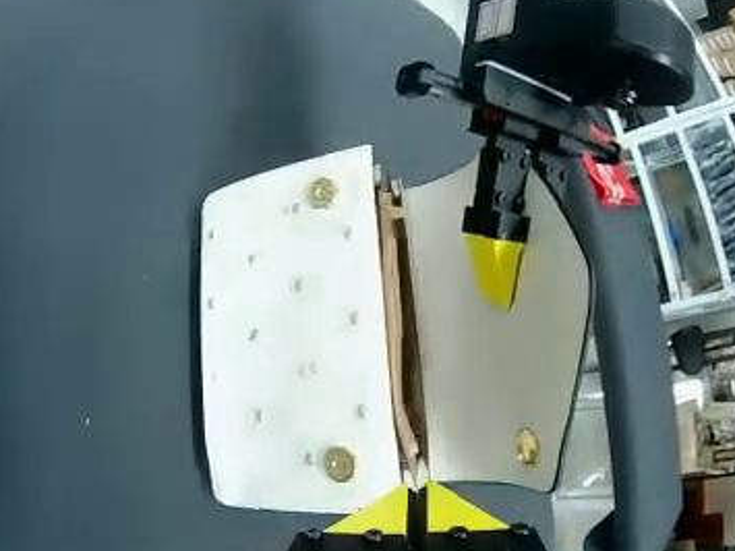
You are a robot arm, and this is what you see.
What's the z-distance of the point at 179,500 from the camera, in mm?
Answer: 232 mm, roughly.
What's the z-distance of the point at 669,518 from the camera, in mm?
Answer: 990 mm, roughly.
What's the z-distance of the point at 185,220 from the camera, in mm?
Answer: 294 mm, roughly.
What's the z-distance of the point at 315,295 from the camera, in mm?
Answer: 232 mm, roughly.
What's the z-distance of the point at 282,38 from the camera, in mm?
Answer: 409 mm, roughly.
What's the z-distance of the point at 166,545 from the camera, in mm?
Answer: 214 mm, roughly.
